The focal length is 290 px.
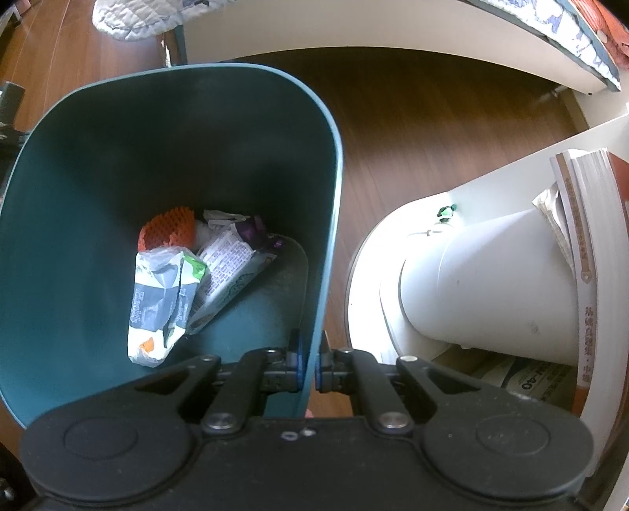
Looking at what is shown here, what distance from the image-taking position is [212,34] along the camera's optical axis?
8.42 inches

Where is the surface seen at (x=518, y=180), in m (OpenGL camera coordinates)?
(0.294, 0.122, -0.326)

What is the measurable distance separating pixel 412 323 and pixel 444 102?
1.644 feet

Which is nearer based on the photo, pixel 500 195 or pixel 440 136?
pixel 500 195

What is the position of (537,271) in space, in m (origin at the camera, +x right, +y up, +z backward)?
(0.199, -0.004, -0.201)

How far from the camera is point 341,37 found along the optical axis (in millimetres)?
282

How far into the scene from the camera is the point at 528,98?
667 mm

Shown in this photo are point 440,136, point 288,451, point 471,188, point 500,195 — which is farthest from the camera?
point 440,136

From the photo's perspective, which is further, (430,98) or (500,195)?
(430,98)

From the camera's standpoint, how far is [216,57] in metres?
0.256

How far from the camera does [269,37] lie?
0.251 meters

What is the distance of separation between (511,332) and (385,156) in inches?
14.63

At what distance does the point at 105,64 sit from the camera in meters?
0.374

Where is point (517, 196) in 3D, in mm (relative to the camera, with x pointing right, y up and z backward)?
(293, 99, -331)

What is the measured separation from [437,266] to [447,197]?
0.670 ft

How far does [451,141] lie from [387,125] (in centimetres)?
16.5

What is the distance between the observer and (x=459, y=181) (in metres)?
0.536

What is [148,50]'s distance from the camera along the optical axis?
0.396 meters

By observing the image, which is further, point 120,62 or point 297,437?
point 120,62

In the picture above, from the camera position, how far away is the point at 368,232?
18.64 inches

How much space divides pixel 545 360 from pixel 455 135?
1.673 feet

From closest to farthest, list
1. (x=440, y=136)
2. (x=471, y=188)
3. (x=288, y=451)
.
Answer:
1. (x=288, y=451)
2. (x=471, y=188)
3. (x=440, y=136)

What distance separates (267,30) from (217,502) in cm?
35.5
